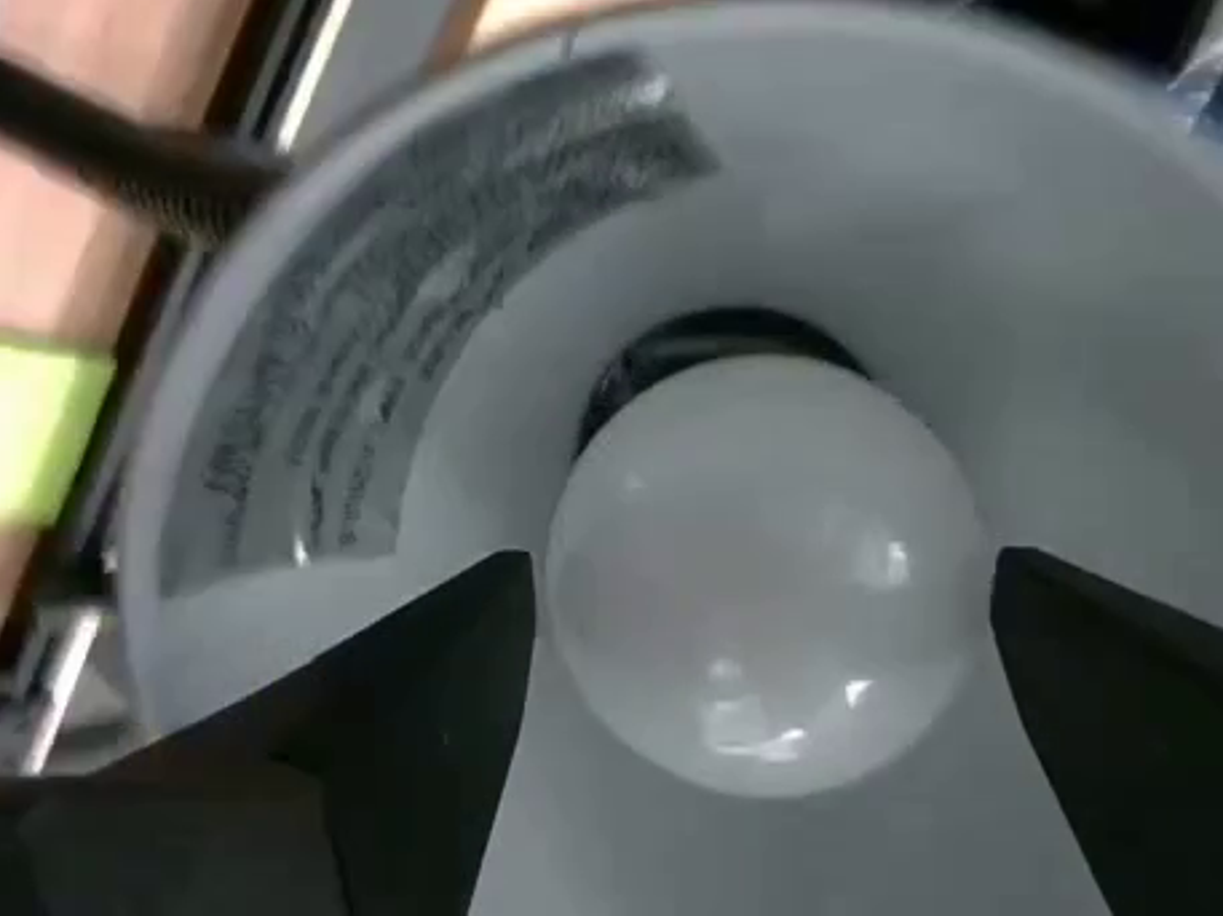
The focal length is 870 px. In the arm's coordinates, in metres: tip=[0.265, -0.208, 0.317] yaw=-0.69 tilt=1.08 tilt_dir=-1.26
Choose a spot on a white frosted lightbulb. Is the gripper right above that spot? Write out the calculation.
White frosted lightbulb: pixel (753, 555)
Spot straight below the gripper: (773, 583)
Gap right in the picture ~ -0.001 m
Gap up in the picture ~ 0.004 m
Picture right, in the arm's axes = (cos(yaw), sin(yaw)) = (cos(-0.69), sin(-0.69)) = (0.771, -0.637)
Picture up, in the arm's axes = (-sin(yaw), cos(yaw)) = (0.637, 0.771)
Move = gap right * picture right + gap up * picture up = -0.001 * (0.771, -0.637) + 0.004 * (0.637, 0.771) = (0.002, 0.004) m
Target = tip + move = (0.265, -0.208) + (0.002, 0.004) = (0.267, -0.204) m
Length of the move = sqrt(0.002**2 + 0.004**2) = 0.004 m
Lined up (within 0.02 m)? 0.004 < 0.02, so yes
